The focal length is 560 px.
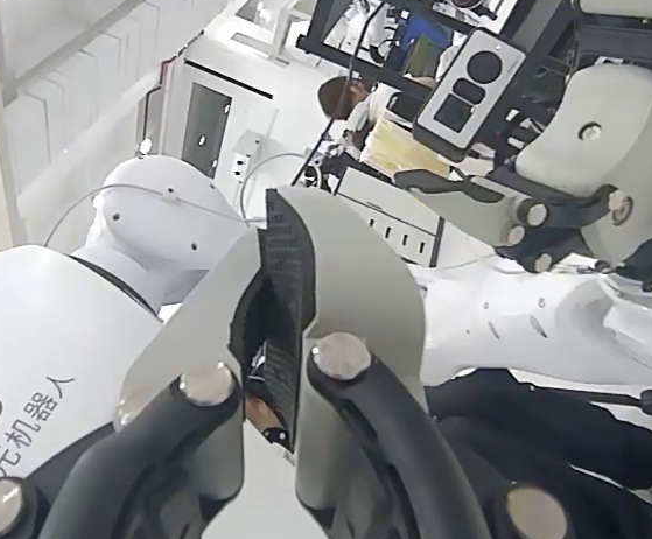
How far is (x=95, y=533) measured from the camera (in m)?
0.065

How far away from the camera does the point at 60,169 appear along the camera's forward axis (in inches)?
165.61

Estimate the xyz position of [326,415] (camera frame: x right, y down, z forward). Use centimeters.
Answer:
(-0.1, 2.2, 8.5)

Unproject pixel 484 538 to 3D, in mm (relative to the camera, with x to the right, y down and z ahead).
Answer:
(17, 30, 67)

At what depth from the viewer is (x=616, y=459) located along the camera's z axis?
1.029 metres

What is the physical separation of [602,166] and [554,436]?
0.950 meters

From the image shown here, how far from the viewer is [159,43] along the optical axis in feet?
15.119

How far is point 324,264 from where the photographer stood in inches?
3.81

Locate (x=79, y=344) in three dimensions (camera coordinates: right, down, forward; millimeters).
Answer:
(-160, 52, 361)

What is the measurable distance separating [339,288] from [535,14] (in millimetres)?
866

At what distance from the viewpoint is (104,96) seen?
4.250m

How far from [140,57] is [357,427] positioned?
496.9cm

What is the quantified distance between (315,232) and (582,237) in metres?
0.152

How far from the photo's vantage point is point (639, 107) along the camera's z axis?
0.201m

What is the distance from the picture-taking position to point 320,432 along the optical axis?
87mm

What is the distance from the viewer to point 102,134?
4600 mm

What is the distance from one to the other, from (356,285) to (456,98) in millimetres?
231

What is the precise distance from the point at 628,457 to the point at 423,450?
3.670ft
